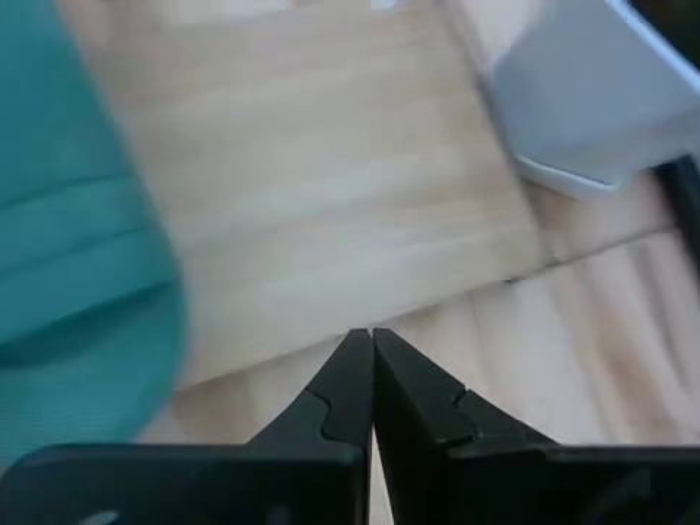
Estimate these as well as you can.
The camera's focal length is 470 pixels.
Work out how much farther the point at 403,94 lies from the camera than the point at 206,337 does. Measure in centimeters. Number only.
5.6
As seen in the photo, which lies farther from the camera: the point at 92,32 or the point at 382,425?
point at 92,32
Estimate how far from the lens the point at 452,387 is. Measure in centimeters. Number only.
7.5
